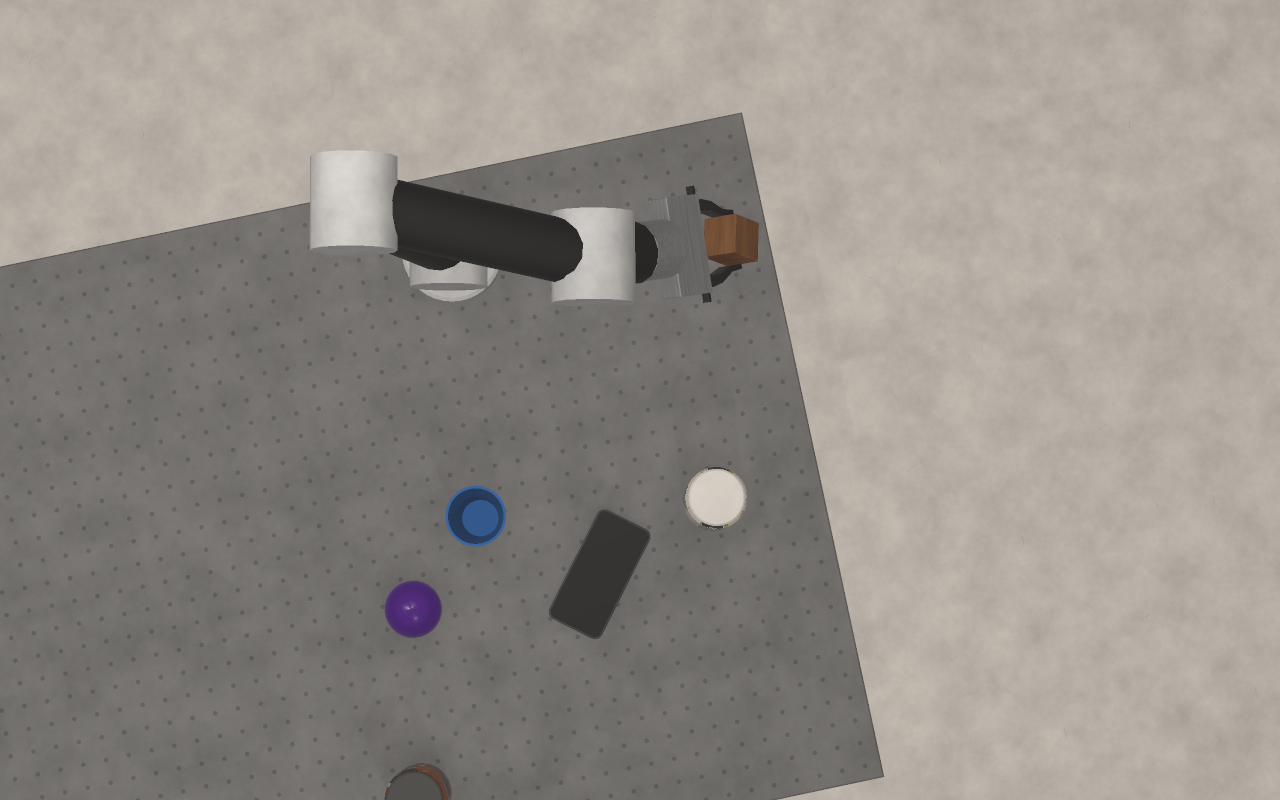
> Quick one: depth of the ball at (413,609)? Reply in plain English.
Roughly 333 centimeters.
> At what distance from the camera does the jar at (715,498) appear? Reply in plain English.
The camera is 326 centimeters from the jar at (715,498).
> The spot at pixel (1045,128) from the spot at pixel (203,32), distance? Reply in plain English.
Straight line: 121 centimeters.
> does the camera sit more than 100 centimeters from the spot at pixel (10,380)
Answer yes or no.
yes
> Tell me the distance from the camera to the cube at (731,239). Reply in plain English.
Close to 326 centimeters.
> In this image, is the phone at (599,574) over 200 centimeters away from the camera? Answer yes or no.
yes
